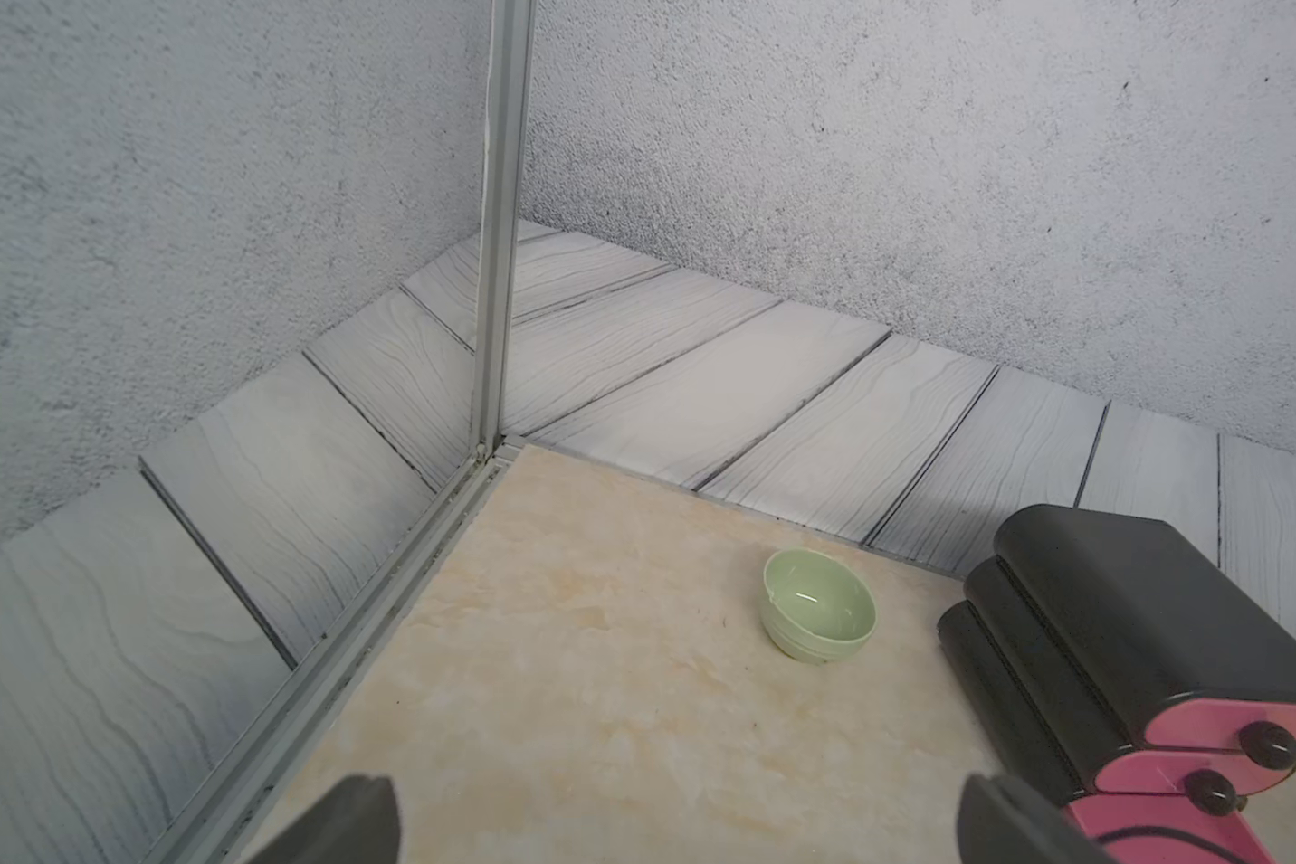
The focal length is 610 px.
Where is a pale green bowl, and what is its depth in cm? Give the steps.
Location: (811, 631)
Endpoints: (813, 663), (823, 555)
Size in pixels = √((823 - 813)² + (663 - 555)²) = 108 px
Actual size ≈ 10.5 cm
Distance = focal length × actual size / size in pixels = 610 × 10.5 / 108 = 59.3 cm
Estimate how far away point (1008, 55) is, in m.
0.501
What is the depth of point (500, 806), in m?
0.420
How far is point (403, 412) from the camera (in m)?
0.564
